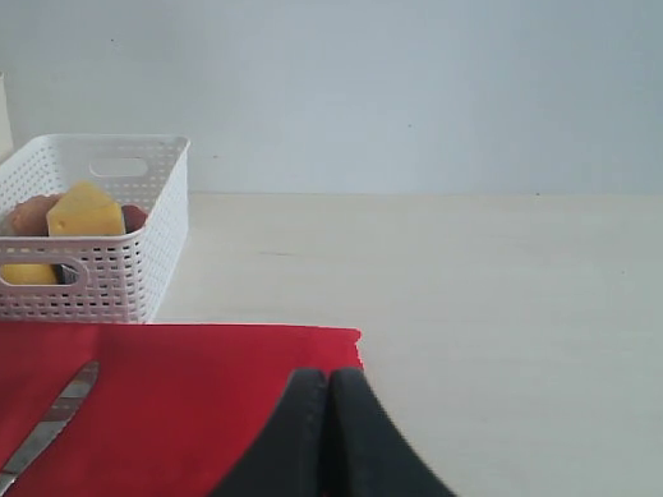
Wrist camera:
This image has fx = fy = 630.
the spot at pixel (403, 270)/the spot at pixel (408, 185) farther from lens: The spot at pixel (408, 185)
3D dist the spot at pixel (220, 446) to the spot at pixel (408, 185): 41.5 cm
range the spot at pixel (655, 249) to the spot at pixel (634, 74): 17.8 cm
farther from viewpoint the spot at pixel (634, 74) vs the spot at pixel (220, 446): The spot at pixel (634, 74)
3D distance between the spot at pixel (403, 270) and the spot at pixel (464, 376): 14.4 cm
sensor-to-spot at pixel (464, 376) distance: 44.1 cm
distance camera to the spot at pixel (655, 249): 60.3 cm
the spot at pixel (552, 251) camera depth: 59.8 cm
